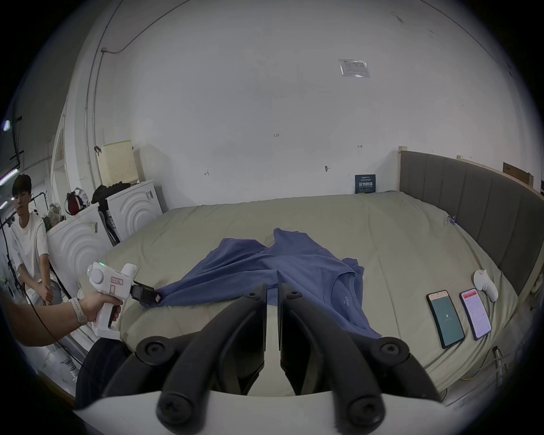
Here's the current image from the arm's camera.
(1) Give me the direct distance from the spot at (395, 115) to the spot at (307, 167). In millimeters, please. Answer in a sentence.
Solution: I get 856 millimeters.
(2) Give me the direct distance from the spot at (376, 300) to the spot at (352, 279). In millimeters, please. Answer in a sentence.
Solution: I get 85 millimeters.
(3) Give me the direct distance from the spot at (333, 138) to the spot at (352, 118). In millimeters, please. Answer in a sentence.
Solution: I get 213 millimeters.
